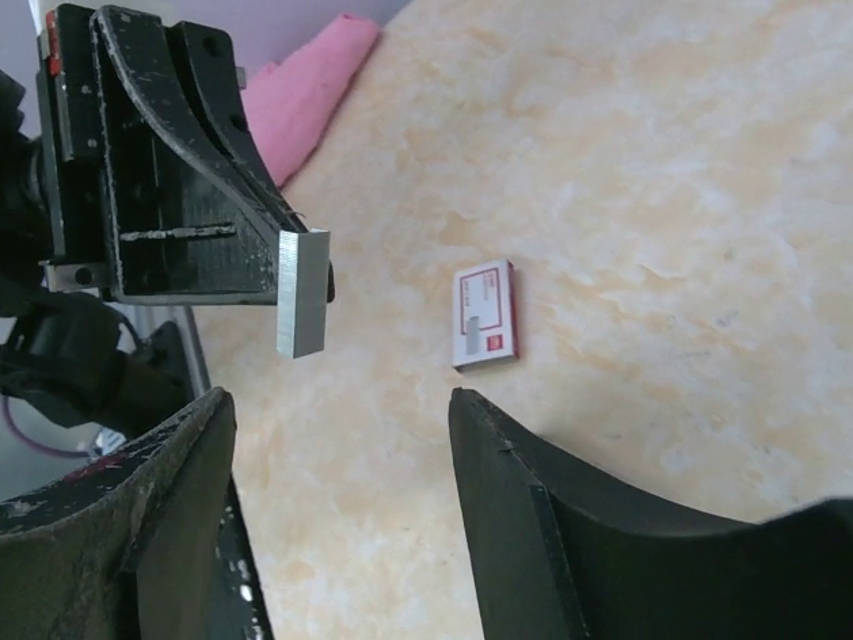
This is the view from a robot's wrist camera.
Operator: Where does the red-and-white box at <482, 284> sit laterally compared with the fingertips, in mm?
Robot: Right by 81 mm
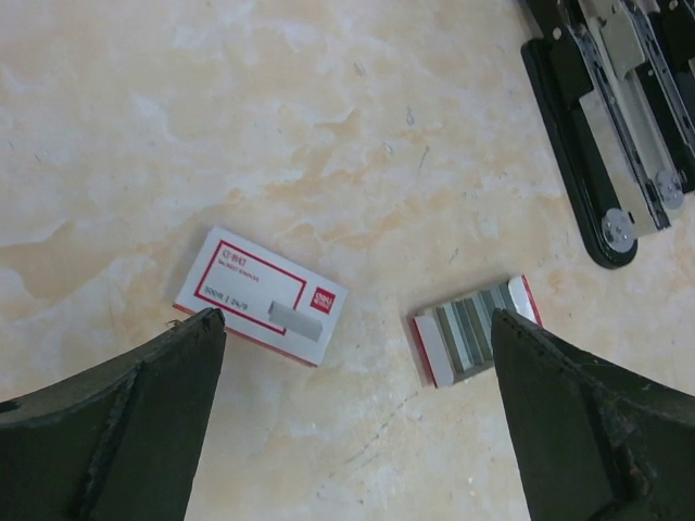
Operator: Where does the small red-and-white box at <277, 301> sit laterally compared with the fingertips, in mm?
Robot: Left by 35 mm
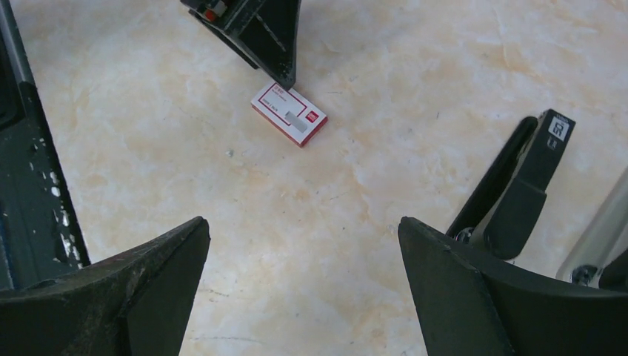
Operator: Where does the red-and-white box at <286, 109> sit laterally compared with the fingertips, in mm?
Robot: Left by 22 mm
